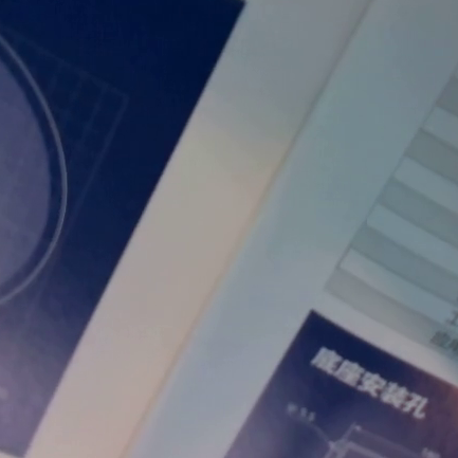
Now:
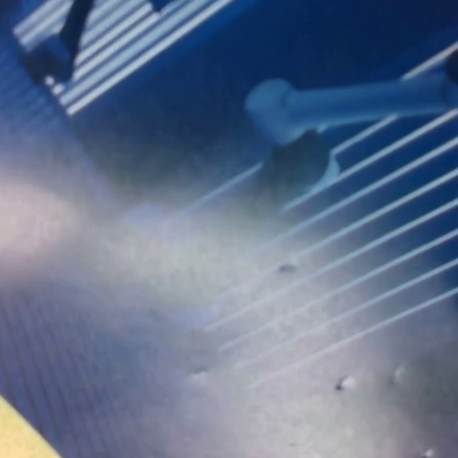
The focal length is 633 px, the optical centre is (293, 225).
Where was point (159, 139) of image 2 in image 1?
out of view
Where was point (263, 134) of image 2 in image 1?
out of view
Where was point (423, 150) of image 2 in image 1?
out of view
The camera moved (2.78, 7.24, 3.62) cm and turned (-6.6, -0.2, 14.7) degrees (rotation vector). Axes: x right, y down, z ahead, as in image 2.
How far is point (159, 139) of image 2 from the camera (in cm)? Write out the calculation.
In image 1: out of view, so can't triangulate
Depth by eye ≈ 9.3 cm
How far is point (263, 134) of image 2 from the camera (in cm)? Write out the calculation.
In image 1: out of view, so can't triangulate
Depth by eye ≈ 9.1 cm
